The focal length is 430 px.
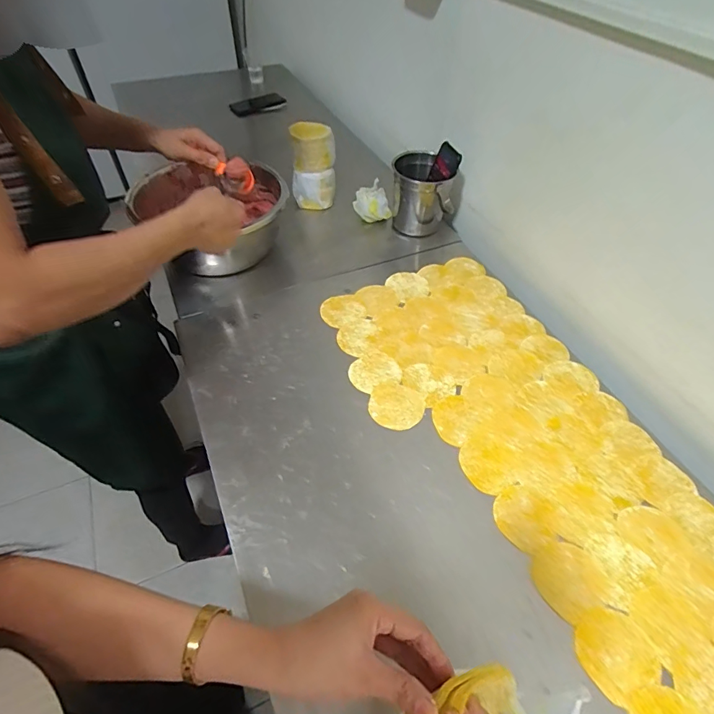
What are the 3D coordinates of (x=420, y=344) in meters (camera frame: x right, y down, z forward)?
(0.108, -0.021, 0.741)

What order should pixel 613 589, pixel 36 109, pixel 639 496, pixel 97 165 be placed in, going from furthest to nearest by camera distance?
pixel 97 165
pixel 36 109
pixel 639 496
pixel 613 589

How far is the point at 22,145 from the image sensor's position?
0.50 metres

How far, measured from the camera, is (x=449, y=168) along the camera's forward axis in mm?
903

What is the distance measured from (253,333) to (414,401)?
0.991 ft

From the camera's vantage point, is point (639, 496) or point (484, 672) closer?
point (484, 672)

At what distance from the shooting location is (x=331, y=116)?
133.3cm

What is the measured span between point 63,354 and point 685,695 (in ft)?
2.71

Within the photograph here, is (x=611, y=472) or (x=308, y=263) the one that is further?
(x=308, y=263)

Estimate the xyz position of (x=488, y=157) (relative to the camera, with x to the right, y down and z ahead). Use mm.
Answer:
(258, -394, 856)

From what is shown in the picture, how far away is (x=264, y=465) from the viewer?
1.969ft

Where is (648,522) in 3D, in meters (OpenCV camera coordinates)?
(0.373, 0.211, 0.556)

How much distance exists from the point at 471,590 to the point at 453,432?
8.20 inches

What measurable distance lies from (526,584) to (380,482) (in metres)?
0.21

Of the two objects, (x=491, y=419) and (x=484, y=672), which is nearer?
(x=484, y=672)

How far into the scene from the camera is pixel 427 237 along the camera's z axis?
945 millimetres

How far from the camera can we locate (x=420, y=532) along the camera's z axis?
21.56 inches

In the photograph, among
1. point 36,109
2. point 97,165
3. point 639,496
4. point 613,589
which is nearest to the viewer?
point 613,589

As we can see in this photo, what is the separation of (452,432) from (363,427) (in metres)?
0.13

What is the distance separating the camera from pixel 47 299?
42.1 cm

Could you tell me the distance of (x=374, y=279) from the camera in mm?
857

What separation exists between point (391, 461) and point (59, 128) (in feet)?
2.51

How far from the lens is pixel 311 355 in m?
0.73
